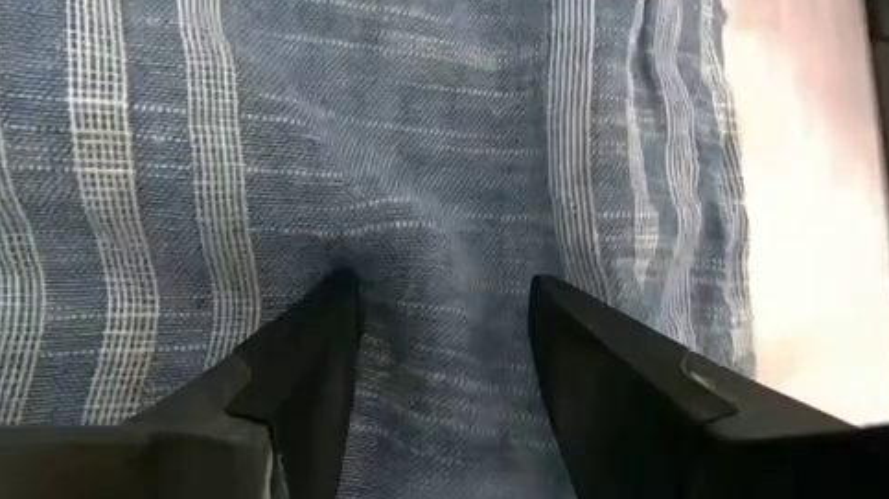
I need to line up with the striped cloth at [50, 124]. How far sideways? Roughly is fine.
Left 6 centimeters
